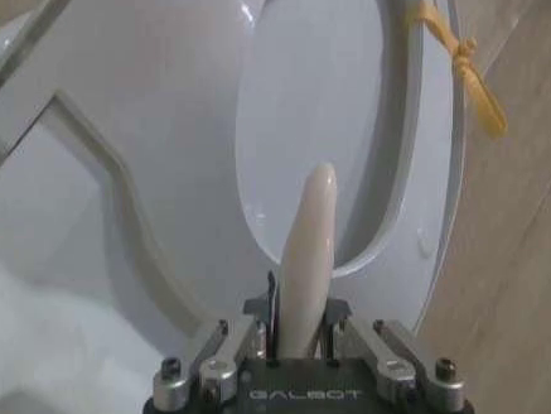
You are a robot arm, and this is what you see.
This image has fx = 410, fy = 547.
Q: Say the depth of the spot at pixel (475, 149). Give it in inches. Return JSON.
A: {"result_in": 35.7}
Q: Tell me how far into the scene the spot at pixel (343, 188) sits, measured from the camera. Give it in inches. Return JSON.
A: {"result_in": 18.4}
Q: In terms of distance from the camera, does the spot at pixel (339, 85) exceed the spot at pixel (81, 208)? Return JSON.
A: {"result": true}
